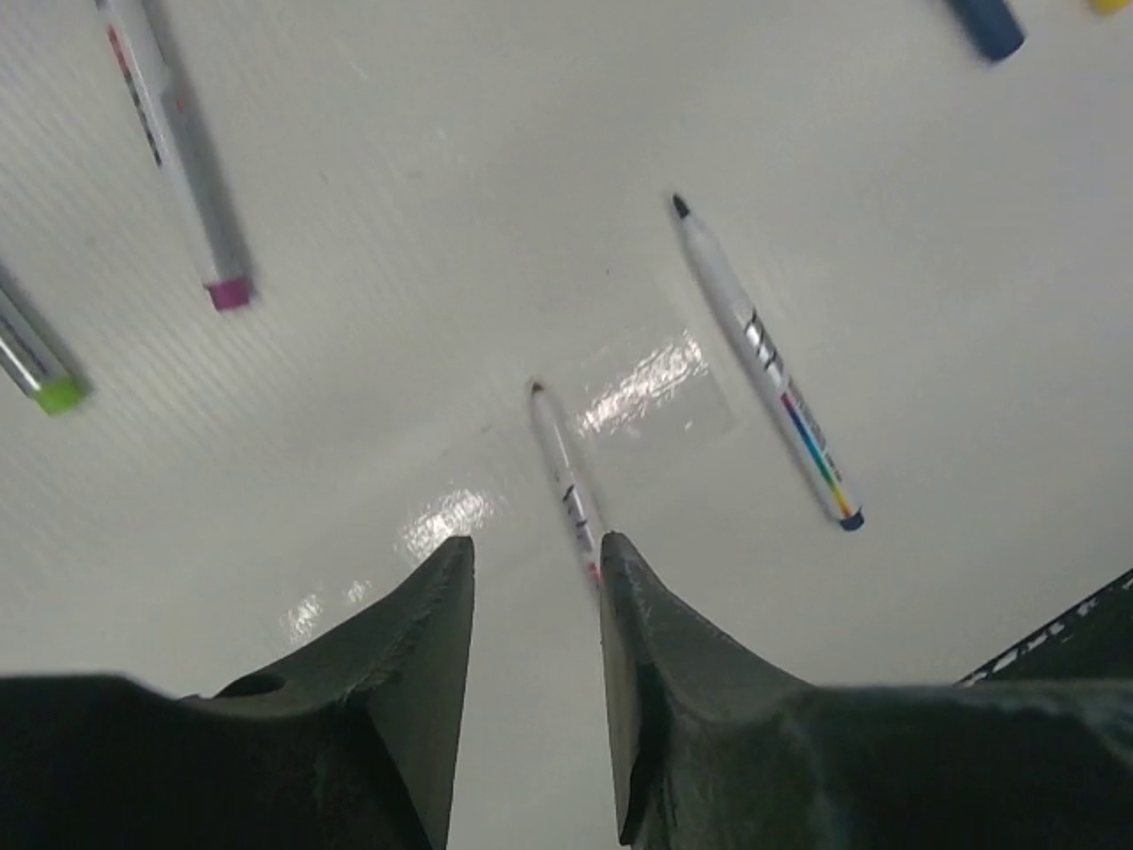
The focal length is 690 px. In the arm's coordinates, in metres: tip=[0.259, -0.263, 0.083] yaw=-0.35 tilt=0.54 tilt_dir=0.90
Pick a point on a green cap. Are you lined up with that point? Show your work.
Green cap: pixel (61, 394)
Going straight down, the gripper lands at: (502, 438)
Gap right in the image ~ -0.117 m
Gap up in the image ~ 0.022 m
Image right, in the arm's axes = (cos(yaw), sin(yaw)) = (cos(-0.35), sin(-0.35)) = (0.939, -0.343)
Image up, in the arm's axes = (-sin(yaw), cos(yaw)) = (0.343, 0.939)
Move = gap right * image right + gap up * image up = -0.117 * (0.939, -0.343) + 0.022 * (0.343, 0.939) = (-0.102, 0.061) m
Goal = tip + move = (0.259, -0.263) + (-0.102, 0.061) = (0.157, -0.202) m
Distance to move = sqrt((-0.102)**2 + 0.061**2) = 0.119 m
Lined up (within 0.02 m)? 0.119 >= 0.02, so no
